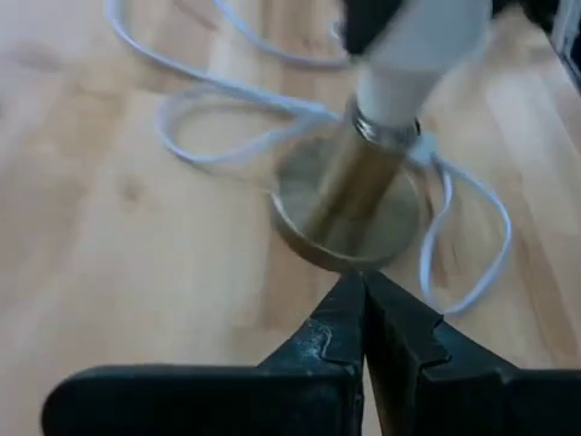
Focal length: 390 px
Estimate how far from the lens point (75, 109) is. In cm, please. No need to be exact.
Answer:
27 centimetres
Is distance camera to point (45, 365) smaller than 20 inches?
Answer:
Yes
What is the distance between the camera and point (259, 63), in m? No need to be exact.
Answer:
0.33 metres
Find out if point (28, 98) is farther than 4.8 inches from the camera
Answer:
Yes
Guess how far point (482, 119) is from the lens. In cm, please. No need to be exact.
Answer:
36 centimetres
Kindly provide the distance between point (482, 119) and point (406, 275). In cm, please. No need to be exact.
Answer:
21 centimetres
